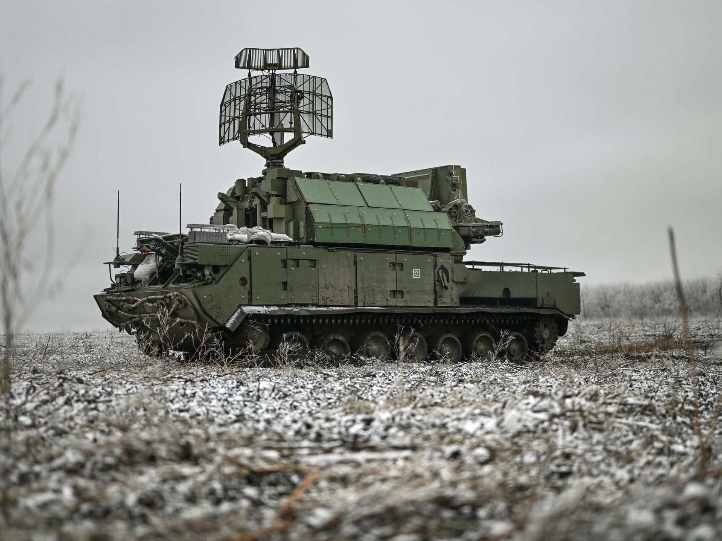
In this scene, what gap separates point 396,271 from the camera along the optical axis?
15.2 meters

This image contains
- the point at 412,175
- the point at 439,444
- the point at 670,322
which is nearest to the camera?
the point at 439,444

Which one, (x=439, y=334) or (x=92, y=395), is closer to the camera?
(x=92, y=395)

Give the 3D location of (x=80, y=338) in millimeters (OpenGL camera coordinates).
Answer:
(-7871, -1903, -21742)

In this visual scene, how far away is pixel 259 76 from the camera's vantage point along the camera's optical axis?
16.3 metres

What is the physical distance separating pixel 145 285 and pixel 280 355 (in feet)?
10.4

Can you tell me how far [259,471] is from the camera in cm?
491

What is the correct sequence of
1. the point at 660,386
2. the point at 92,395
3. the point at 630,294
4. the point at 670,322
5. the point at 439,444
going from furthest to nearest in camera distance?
the point at 630,294 > the point at 670,322 > the point at 660,386 > the point at 92,395 > the point at 439,444

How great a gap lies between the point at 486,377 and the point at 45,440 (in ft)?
21.9

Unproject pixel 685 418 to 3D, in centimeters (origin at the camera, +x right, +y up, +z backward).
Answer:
(300, -136, -722)

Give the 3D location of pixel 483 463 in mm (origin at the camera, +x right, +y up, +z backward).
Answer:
(835, -1321, -5332)

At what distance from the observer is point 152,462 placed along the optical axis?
501cm

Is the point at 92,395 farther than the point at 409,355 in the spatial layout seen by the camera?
No

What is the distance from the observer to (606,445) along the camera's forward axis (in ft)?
19.6

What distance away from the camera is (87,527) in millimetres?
3939

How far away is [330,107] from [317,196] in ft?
9.08

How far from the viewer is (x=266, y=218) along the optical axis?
1523 cm

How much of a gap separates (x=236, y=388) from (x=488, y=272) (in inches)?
361

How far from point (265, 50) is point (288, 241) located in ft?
15.5

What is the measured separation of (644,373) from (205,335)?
7104mm

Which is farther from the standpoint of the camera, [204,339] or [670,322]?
[670,322]

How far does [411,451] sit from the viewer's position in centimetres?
556

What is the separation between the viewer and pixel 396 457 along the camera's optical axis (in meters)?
5.33
